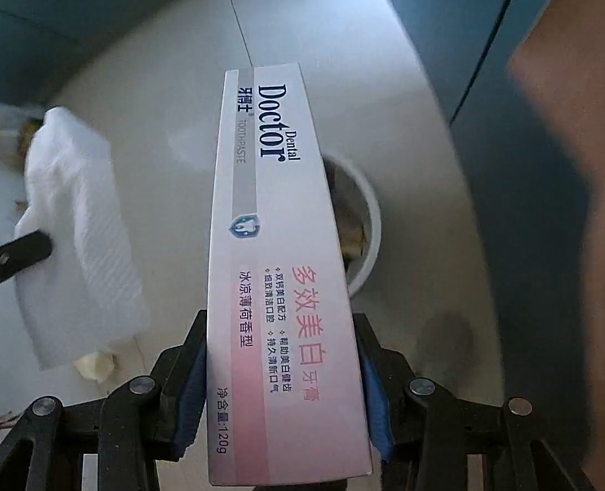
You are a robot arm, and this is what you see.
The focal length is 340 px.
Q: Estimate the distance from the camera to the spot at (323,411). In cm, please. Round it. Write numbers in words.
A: nine centimetres
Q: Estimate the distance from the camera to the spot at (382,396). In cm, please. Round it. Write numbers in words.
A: eight centimetres
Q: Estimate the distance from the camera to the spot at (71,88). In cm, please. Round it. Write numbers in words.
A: ninety-one centimetres
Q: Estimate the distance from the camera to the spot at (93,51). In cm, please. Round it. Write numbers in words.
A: eighty-four centimetres
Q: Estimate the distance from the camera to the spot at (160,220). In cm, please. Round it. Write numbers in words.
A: eighty-two centimetres
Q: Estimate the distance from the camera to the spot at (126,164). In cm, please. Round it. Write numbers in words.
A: eighty-five centimetres
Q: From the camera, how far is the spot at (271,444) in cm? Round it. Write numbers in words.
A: eight centimetres
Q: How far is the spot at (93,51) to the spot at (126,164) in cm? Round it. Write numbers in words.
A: forty-seven centimetres
